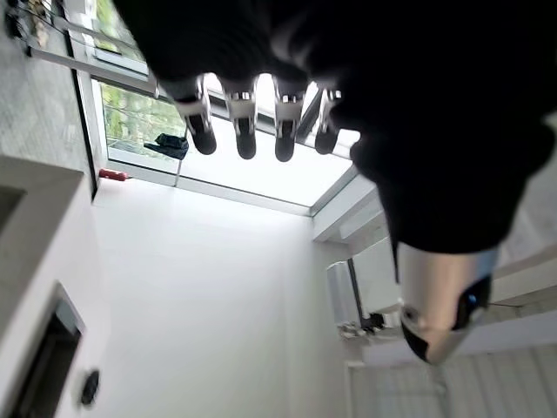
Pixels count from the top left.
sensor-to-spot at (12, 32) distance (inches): 41.0
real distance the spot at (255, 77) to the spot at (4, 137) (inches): 64.6
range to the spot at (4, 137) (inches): 46.4
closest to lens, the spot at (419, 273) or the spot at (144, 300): spot at (419, 273)
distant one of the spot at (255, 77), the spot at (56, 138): spot at (56, 138)
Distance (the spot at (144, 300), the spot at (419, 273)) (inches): 89.2
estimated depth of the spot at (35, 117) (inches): 54.7
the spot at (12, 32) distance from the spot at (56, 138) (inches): 29.7
